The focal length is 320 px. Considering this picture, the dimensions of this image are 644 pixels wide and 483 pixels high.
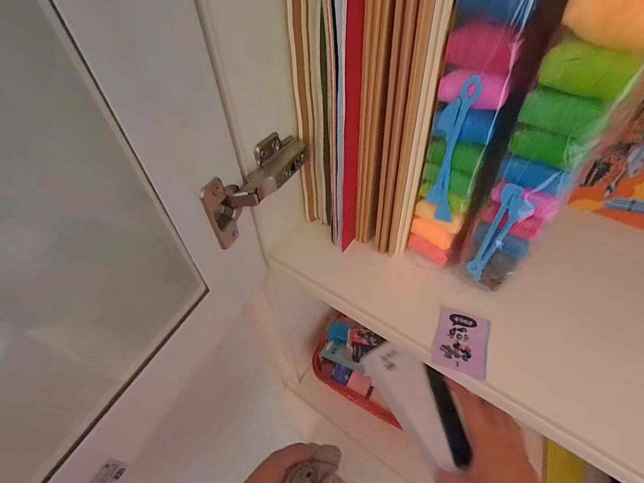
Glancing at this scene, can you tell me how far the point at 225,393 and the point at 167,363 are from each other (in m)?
0.322

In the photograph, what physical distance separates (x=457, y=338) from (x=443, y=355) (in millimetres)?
22

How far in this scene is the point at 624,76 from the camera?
0.152 meters

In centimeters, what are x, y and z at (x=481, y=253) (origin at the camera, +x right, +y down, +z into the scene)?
(13.5, 1.0, 26.9)

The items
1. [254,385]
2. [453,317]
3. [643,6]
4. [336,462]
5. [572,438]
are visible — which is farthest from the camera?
[254,385]

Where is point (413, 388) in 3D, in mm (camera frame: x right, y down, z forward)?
(115, 184, 399)

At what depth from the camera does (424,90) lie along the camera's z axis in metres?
0.219

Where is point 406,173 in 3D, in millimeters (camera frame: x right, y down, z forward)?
(72, -57, 267)

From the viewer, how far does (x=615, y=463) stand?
0.700 feet

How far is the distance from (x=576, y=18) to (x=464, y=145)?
8.6 centimetres

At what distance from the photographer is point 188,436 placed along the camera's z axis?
18.93 inches

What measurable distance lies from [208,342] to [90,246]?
147 mm

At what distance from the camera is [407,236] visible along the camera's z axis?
0.322 meters

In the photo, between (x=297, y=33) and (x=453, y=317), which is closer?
(x=297, y=33)

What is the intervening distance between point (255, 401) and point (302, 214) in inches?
16.72

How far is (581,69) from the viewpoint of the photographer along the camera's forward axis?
6.32 inches

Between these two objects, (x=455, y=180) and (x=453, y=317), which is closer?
(x=455, y=180)

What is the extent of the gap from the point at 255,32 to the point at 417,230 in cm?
21.1

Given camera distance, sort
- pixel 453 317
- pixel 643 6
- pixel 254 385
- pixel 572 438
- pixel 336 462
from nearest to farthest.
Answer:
pixel 643 6
pixel 572 438
pixel 453 317
pixel 336 462
pixel 254 385

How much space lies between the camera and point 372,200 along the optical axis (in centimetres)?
29.8

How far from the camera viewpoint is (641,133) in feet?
0.997

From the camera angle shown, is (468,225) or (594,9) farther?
(468,225)

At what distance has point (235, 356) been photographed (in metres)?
0.476
